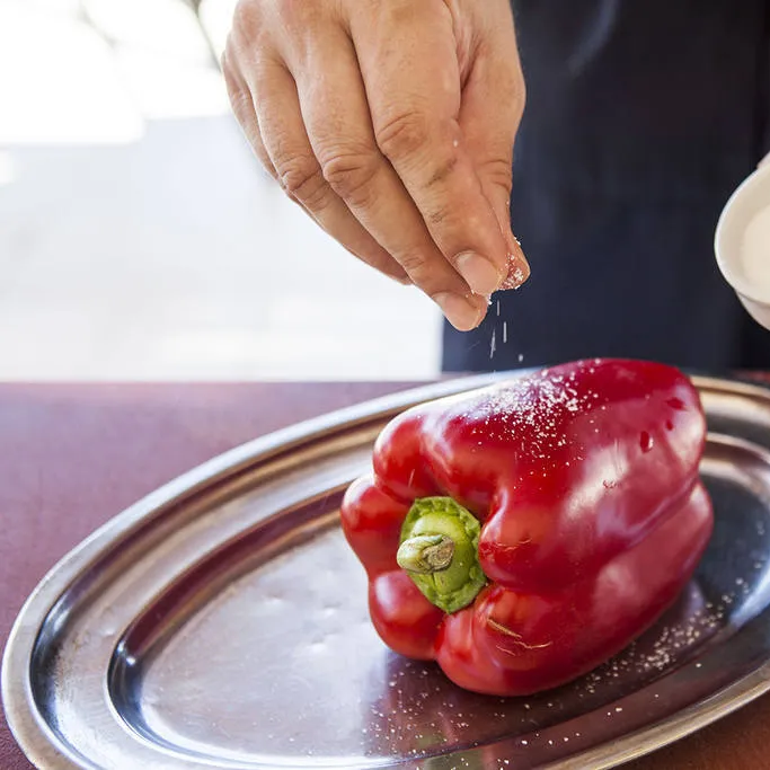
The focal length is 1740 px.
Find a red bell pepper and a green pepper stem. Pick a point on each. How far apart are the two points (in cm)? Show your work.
Red bell pepper: at (534, 522), depth ≈ 45.0 cm
Green pepper stem: at (442, 551), depth ≈ 45.0 cm
Difference across the image ≈ 2.5 cm
Depth difference = 45.0 - 45.0 = 0.0 cm
Total distance = sqrt(difference across the image^2 + depth difference^2) = sqrt(2.5^2 + 0.0^2) = 2.5 cm
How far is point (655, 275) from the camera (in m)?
0.64
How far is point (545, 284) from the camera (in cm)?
65.5
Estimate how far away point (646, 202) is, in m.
0.63
